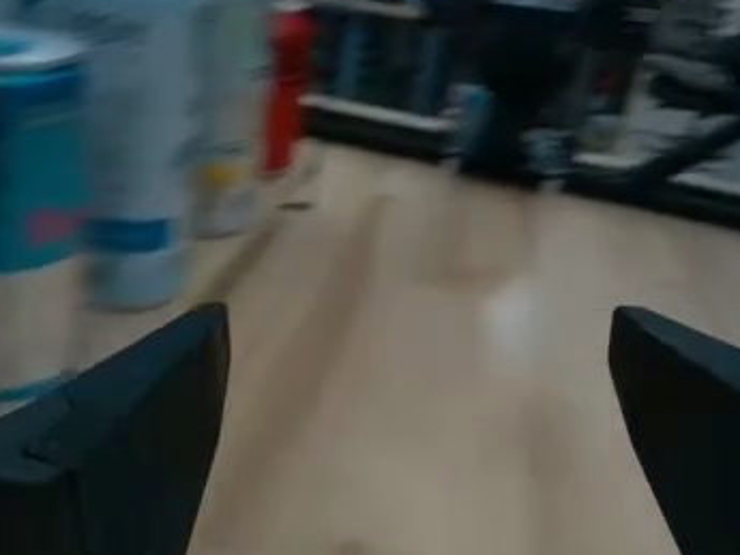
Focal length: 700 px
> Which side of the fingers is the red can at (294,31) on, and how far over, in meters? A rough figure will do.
0.07 meters left
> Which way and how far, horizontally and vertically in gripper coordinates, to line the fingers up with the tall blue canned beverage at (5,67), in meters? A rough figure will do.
0.12 meters left, 0.03 meters up
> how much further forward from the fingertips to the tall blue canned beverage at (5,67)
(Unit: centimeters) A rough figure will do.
around 11 centimeters
